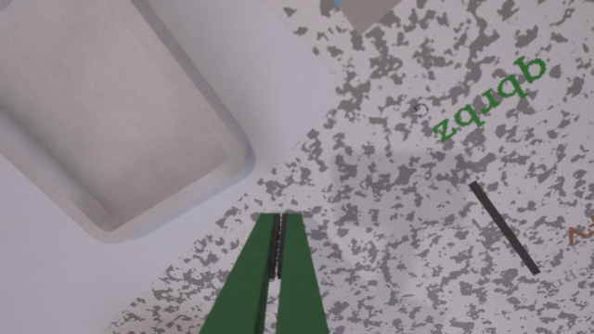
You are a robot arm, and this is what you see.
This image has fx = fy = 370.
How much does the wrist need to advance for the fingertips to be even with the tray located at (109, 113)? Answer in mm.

around 12 mm

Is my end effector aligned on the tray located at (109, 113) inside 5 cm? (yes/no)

no

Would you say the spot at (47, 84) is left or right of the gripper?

left

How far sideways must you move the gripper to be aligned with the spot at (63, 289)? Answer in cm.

12.9 cm to the left

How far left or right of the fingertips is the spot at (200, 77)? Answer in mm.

33 mm to the left

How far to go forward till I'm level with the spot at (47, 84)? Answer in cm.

around 1.2 cm

